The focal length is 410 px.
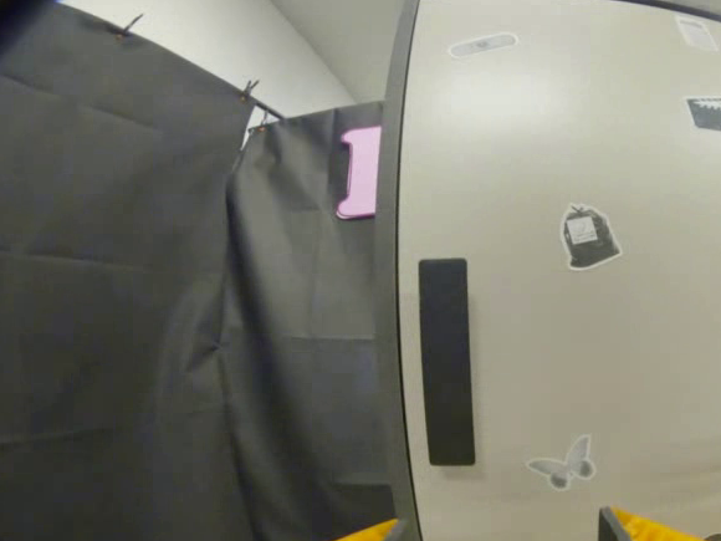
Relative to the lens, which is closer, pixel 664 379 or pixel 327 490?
pixel 664 379

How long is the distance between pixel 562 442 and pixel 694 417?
0.355 ft

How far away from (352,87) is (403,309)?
10.593 ft

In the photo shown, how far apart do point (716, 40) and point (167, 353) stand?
3.910 feet

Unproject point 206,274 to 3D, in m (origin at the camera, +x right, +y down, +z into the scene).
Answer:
(-0.439, 0.003, 1.067)

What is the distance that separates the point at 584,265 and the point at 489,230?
75 millimetres

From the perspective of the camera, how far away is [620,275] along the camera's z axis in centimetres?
23.6

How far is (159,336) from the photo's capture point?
2.906ft

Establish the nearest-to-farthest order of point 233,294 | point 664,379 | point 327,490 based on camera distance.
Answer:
1. point 664,379
2. point 327,490
3. point 233,294

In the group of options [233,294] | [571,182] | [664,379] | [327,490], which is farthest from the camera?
[233,294]

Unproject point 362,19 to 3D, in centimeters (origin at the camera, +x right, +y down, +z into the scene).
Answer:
(-15.8, -183.3, 211.9)

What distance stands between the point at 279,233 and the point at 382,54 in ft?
7.106

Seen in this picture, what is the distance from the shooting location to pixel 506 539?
230 mm

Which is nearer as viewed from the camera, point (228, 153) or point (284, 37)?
point (228, 153)

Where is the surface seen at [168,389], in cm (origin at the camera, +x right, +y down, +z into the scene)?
(-49.4, 30.0, 85.9)

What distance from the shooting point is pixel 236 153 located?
49.87 inches

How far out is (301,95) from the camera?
2.303m

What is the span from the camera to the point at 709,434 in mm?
188

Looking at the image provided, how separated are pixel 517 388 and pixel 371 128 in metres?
1.118

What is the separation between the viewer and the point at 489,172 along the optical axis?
0.283 m

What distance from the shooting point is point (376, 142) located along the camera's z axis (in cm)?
114.5

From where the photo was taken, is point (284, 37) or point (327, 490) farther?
point (284, 37)

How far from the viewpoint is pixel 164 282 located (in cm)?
93.6
